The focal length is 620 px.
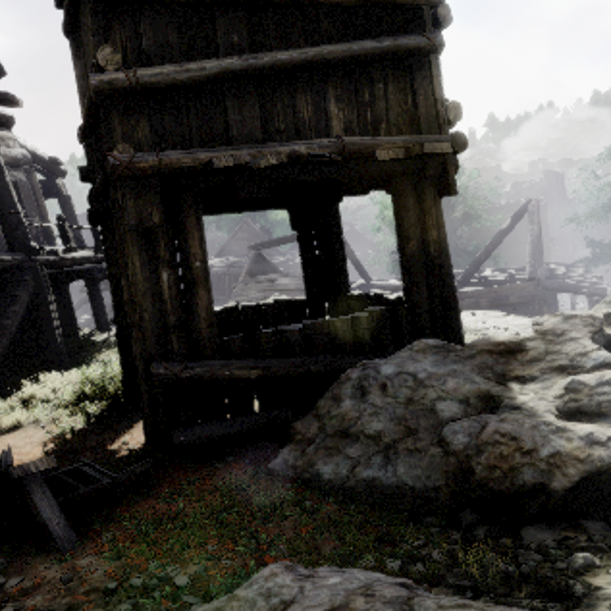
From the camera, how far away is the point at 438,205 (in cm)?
748

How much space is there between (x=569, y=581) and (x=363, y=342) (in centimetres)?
389

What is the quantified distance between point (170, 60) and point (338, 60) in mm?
1683

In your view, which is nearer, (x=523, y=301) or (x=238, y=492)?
(x=238, y=492)

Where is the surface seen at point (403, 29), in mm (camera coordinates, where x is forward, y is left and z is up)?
(7151, -1075, 2927)

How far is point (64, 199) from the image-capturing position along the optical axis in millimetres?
19022

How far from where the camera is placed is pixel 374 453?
4904 mm

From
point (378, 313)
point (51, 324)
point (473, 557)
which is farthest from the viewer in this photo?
point (51, 324)

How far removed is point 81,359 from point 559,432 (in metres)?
11.5

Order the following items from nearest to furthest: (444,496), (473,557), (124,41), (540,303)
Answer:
(473,557)
(444,496)
(124,41)
(540,303)

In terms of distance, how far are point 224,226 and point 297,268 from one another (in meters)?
18.6

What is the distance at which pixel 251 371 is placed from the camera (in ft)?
20.7

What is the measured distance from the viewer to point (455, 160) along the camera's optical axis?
743 centimetres

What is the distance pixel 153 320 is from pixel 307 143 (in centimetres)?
238

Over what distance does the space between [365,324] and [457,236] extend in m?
35.9

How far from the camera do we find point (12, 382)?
447 inches

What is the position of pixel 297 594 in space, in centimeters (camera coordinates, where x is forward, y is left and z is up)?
(221, 3, -110)

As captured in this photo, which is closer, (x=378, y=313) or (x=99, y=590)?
(x=99, y=590)

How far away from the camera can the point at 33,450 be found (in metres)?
7.21

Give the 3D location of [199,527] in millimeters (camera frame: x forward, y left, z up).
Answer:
(4340, 774, -1636)

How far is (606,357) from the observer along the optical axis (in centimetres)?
478

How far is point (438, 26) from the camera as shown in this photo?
281 inches

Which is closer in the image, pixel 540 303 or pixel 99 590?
pixel 99 590
